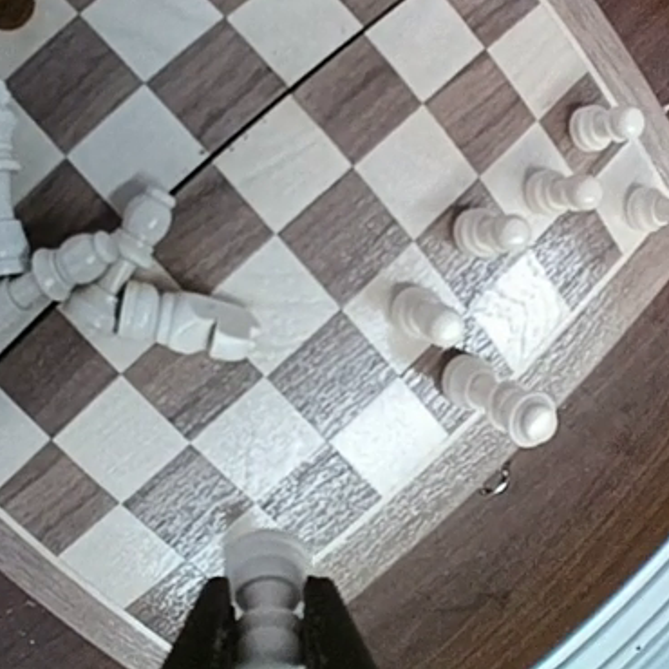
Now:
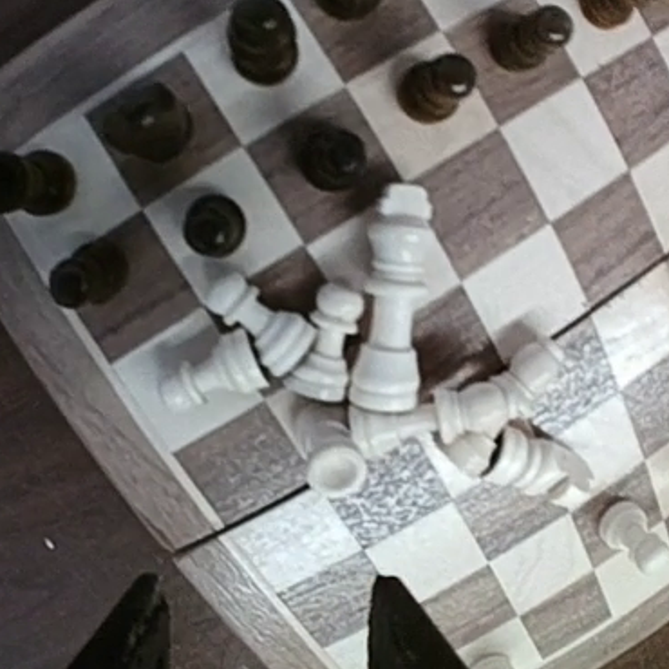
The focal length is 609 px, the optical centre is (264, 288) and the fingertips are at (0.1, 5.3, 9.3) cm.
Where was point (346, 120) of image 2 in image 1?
out of view
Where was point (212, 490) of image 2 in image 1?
out of view
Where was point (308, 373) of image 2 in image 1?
out of view
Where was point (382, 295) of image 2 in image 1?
out of view
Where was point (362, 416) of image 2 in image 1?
out of view
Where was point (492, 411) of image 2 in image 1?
[84, 258]
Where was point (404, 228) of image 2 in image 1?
out of view
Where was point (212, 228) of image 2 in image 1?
out of view
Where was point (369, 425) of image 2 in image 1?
out of view
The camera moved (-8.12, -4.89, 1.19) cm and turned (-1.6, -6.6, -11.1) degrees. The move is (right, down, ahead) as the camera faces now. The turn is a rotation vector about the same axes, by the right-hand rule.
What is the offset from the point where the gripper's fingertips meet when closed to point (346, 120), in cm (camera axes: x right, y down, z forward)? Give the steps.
Same point in image 1: out of view, so can't triangulate
Depth ≈ 15.0 cm
Right of the camera ≈ 2.1 cm
Down from the camera ≈ -4.3 cm
From the fingertips = (right, down, depth) - fingertips = (2.1, -4.3, 15.0) - (0.1, 5.3, 9.3) = (2.0, -9.6, 5.7) cm
Between the fingers? no
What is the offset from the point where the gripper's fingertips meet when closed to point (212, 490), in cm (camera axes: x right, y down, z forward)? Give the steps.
Same point in image 1: out of view, so can't triangulate
Depth ≈ 16.6 cm
Right of the camera ≈ -1.5 cm
Down from the camera ≈ 5.7 cm
From the fingertips = (right, down, depth) - fingertips = (-1.5, 5.7, 16.6) - (0.1, 5.3, 9.3) = (-1.6, 0.4, 7.3) cm
Between the fingers? no
